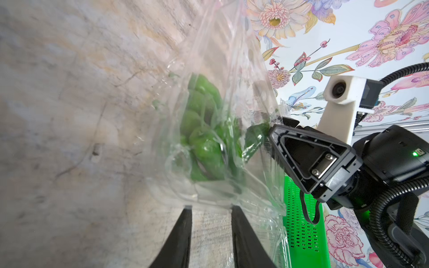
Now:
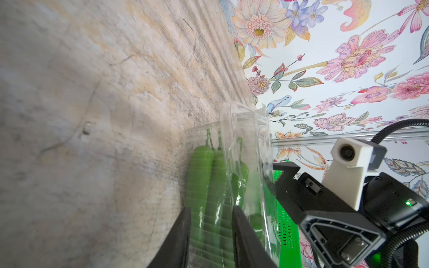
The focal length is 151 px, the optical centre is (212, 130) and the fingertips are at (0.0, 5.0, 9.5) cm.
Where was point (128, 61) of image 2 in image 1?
[133, 79]
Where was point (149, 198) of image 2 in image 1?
[159, 208]
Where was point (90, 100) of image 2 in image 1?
[98, 123]
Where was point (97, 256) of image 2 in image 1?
[111, 264]
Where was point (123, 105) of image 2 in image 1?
[130, 123]
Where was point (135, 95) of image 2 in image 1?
[141, 111]
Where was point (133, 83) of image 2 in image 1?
[139, 99]
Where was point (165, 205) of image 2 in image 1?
[175, 213]
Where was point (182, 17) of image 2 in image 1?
[188, 23]
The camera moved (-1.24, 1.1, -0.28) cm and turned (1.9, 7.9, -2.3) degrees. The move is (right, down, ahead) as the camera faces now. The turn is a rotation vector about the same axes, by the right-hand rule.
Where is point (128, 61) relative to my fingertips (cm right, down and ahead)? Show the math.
Same point in image 1: (133, 79)
Lens distortion: small
Corrected for the turn = (133, 79) rotated by (-1.9, -7.9, 2.3) degrees = (108, 77)
Shift in x = 108 − 128 = -20 px
Pixels from centre = 108 − 212 = -104 px
Depth = (focal length × move right − pixels from centre × move ahead) ÷ shift = (151 × (-1.24) − (-104) × (-0.28)) ÷ (-20) = (-187.24 − 29.12) ÷ (-20) = -216.36 ÷ (-20) = 10.8 cm
Right of the camera ≈ -6.0 cm
Down from the camera ≈ -4.7 cm
Offset = (right, down, depth) − fingertips = (-6.0, -4.7, 10.8) − (0.0, 5.0, 9.5) = (-6.0, -9.7, 1.3) cm
If I closed now, would that point be between the fingertips? no
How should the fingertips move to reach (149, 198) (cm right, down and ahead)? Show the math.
Same point in image 1: (159, 208)
Lens distortion: small
Corrected for the turn = (159, 208) rotated by (-1.9, -7.9, 2.3) degrees = (129, 217)
Shift in x = 129 − 149 = -20 px
Pixels from centre = 129 − 212 = -83 px
Depth = (focal length × move right − pixels from centre × move ahead) ÷ shift = (151 × (-1.24) − (-83) × (-0.28)) ÷ (-20) = (-187.24 − 23.24) ÷ (-20) = -210.48 ÷ (-20) = 10.5 cm
Right of the camera ≈ -4.4 cm
Down from the camera ≈ 4.4 cm
Offset = (right, down, depth) − fingertips = (-4.4, 4.4, 10.5) − (0.0, 5.0, 9.5) = (-4.4, -0.6, 1.0) cm
If I closed now, would that point be between the fingertips? maybe
